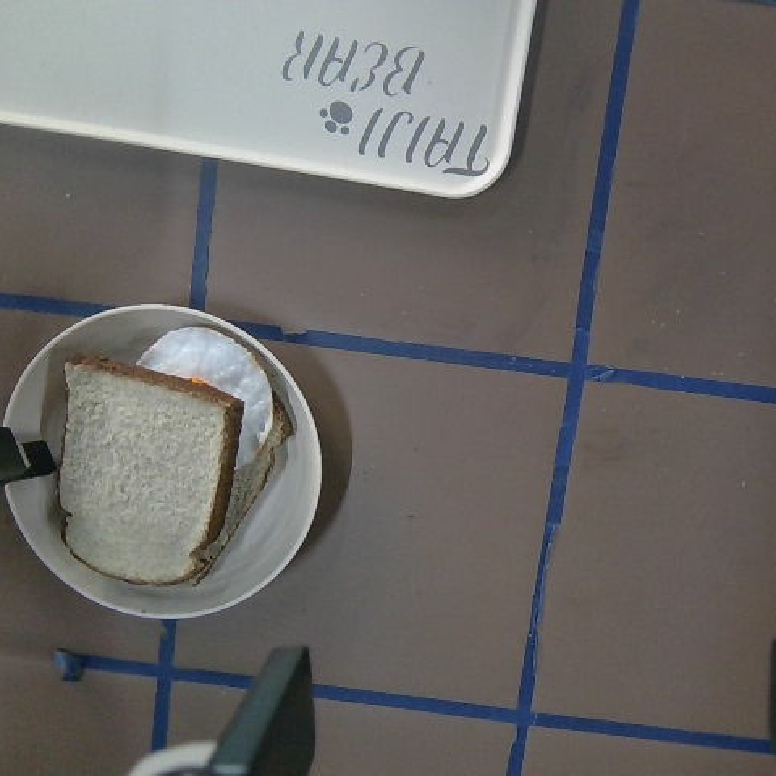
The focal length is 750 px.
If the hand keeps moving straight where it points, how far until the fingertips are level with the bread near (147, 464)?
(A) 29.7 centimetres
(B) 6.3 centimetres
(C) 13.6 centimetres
A

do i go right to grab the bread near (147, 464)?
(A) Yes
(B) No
B

